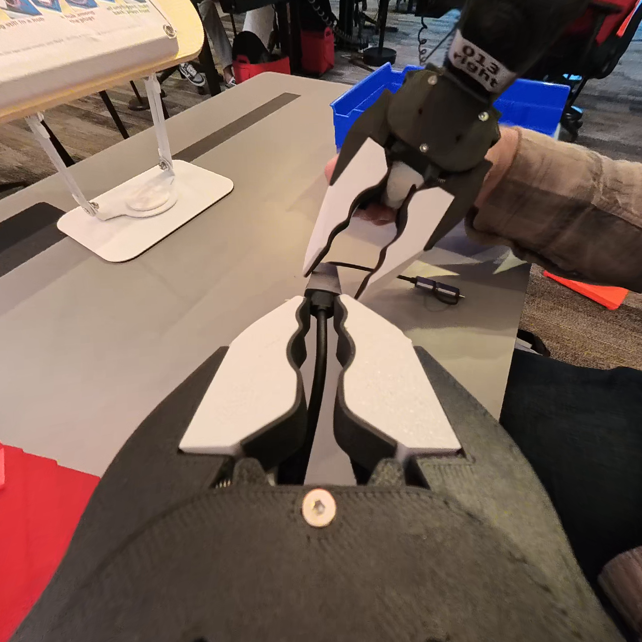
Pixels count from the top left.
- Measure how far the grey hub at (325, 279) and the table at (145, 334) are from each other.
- Approx. 231 mm
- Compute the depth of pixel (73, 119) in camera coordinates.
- Approx. 2316 mm
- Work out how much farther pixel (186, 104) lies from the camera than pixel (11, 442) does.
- Approx. 2205 mm
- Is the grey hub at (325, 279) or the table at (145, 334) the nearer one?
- The grey hub
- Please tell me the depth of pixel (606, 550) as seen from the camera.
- Approx. 225 mm
